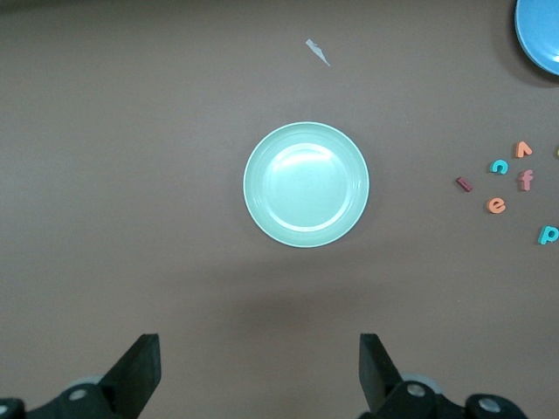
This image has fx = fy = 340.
> What's the range from the camera to the green plate at column 306, row 183?
about 54.9 centimetres
> Operator question: is the green plate at column 306, row 183 on the right of the gripper?
yes
